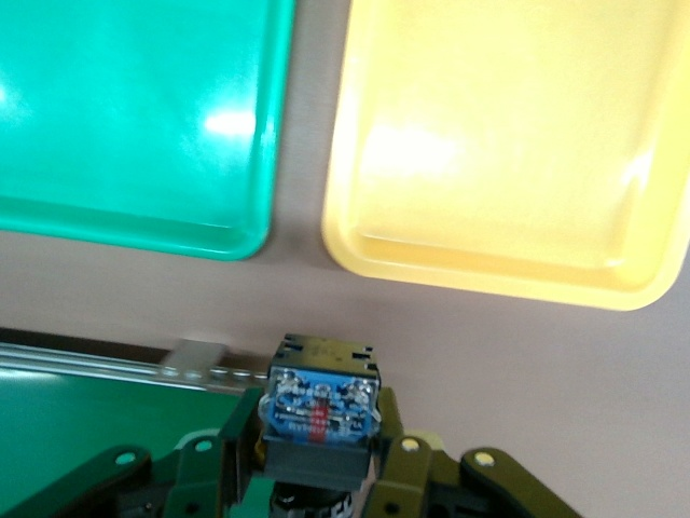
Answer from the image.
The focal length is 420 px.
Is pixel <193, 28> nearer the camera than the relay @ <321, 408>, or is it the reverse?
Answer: relay @ <321, 408>
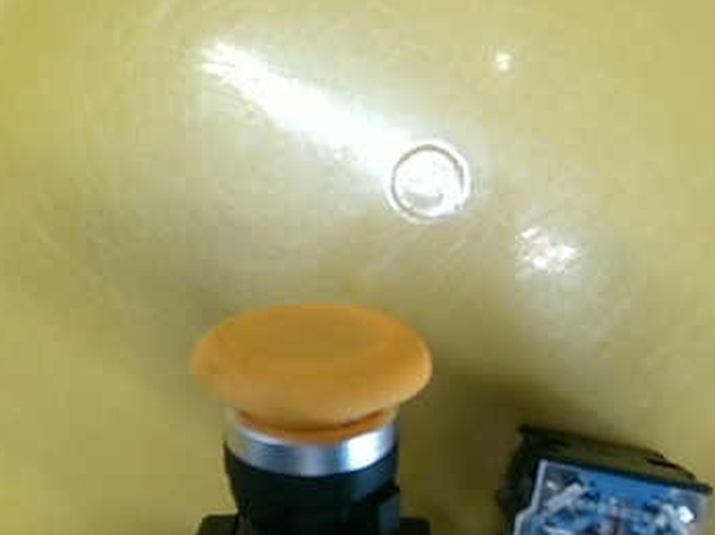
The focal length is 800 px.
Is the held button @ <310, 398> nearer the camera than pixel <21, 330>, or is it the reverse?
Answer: held button @ <310, 398>
